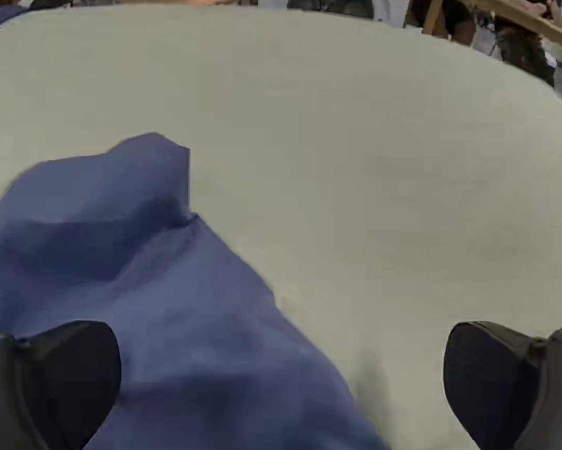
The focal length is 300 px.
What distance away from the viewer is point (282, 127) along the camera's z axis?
0.860ft

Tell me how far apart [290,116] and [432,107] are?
19.4 centimetres

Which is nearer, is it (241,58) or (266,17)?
(241,58)

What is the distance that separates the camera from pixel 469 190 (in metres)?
0.234

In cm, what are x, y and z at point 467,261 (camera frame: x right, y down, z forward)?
(13.2, 3.0, 18.7)

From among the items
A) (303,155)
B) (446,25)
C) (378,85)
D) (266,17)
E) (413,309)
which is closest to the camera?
(413,309)

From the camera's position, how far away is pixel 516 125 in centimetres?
33.8

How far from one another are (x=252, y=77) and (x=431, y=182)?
233 millimetres

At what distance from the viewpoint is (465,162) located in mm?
259

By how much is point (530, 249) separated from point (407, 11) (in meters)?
1.109

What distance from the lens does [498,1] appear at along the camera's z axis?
2.334ft

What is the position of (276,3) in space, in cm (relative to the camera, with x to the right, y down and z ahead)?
(-1.9, -84.7, 93.4)

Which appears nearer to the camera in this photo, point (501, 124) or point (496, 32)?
point (501, 124)

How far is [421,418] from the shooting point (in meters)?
0.125

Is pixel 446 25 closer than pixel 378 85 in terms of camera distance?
No

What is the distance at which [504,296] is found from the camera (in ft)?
0.559

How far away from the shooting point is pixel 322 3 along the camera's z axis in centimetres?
92.5

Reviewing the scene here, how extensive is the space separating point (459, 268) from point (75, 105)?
0.391 m

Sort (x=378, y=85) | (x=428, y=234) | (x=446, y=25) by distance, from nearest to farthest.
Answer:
(x=428, y=234) < (x=378, y=85) < (x=446, y=25)

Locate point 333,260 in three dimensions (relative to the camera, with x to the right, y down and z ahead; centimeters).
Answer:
(3.2, 2.2, 18.1)

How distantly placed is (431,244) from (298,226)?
0.095 metres

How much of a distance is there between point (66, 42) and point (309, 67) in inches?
18.05

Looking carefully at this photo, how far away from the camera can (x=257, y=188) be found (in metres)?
0.212
